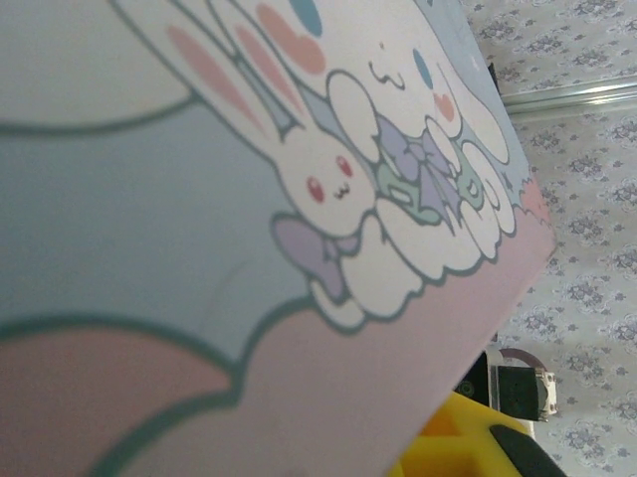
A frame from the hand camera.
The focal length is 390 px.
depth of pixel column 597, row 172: 68.6 cm.
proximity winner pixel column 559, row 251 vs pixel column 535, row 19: Pixel column 535, row 19.
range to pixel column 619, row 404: 58.8 cm.
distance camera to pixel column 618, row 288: 62.7 cm.
